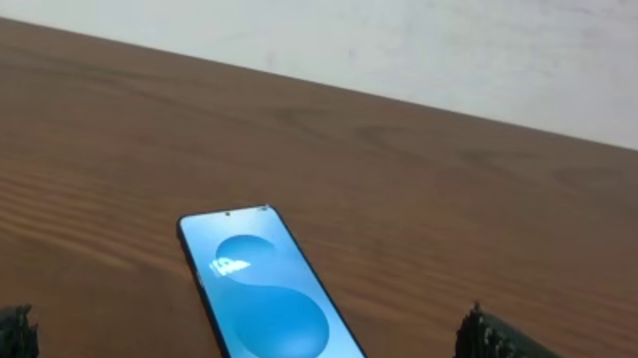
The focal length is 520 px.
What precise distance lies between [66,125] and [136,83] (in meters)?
0.109

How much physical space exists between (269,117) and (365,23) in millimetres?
162

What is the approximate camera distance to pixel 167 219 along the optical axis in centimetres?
36.4

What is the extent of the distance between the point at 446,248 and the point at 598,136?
0.349 m

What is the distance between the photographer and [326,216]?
411 mm

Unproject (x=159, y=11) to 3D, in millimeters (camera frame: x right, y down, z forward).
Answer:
(-187, -196, 581)

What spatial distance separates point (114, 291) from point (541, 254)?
32.3 centimetres

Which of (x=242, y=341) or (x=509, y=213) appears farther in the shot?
(x=509, y=213)

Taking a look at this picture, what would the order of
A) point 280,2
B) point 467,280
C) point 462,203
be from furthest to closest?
1. point 280,2
2. point 462,203
3. point 467,280

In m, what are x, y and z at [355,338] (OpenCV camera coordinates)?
(0.021, 0.095, 0.321)

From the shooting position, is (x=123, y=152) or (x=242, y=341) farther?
(x=123, y=152)

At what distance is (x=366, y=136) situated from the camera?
0.535m

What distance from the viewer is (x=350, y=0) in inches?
22.43

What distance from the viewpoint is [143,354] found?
27.3 centimetres

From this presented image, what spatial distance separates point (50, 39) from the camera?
0.570m

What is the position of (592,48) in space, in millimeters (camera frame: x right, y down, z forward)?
(292, -142, 594)

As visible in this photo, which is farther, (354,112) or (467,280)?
(354,112)

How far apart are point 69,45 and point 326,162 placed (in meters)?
0.338

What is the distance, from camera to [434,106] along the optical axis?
633mm

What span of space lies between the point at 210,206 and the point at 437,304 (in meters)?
0.173

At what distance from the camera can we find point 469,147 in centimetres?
56.2

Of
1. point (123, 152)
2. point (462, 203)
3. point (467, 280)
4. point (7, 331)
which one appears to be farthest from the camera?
point (462, 203)

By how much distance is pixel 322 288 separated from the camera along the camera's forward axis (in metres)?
0.333
